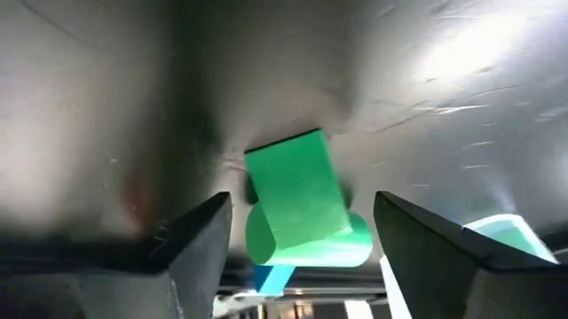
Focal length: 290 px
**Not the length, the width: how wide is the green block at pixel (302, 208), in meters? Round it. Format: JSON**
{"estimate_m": 0.03}

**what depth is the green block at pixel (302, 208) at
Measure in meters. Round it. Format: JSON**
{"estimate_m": 0.11}

